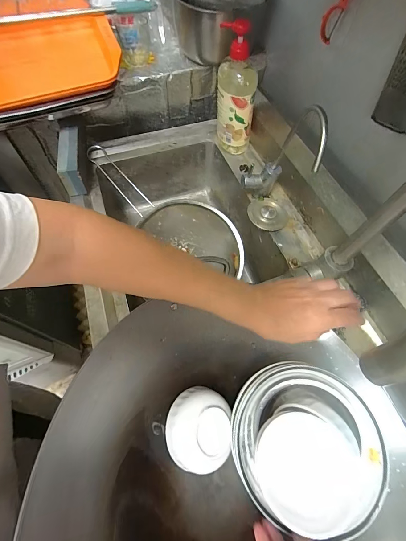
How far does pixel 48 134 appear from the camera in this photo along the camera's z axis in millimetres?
687

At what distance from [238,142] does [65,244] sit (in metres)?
0.55

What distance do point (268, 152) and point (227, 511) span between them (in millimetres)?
701

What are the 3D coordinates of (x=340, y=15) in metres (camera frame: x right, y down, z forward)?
(0.257, -0.477, 0.443)

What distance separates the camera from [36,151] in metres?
0.74

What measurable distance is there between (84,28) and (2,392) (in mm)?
848

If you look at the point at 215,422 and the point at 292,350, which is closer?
the point at 215,422

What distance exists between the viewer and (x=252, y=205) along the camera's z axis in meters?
0.60

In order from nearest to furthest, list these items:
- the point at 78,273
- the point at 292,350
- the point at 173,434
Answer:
the point at 78,273, the point at 173,434, the point at 292,350

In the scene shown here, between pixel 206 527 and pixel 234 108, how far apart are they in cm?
71.2

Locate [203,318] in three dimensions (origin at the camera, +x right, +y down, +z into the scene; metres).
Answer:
(0.000, 0.072, 0.460)

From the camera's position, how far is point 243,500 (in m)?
0.44

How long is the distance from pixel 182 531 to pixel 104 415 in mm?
175

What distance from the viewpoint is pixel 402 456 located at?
0.43m

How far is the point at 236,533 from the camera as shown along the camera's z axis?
42.2 cm

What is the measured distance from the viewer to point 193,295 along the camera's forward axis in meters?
0.30

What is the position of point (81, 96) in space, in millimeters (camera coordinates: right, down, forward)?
(-253, -364, 505)

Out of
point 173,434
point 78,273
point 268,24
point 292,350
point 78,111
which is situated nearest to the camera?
point 78,273

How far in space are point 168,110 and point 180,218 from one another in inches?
13.40

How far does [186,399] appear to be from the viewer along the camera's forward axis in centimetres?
43.2

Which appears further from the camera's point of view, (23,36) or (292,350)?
(23,36)

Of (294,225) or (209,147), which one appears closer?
(294,225)

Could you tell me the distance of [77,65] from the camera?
1.935ft
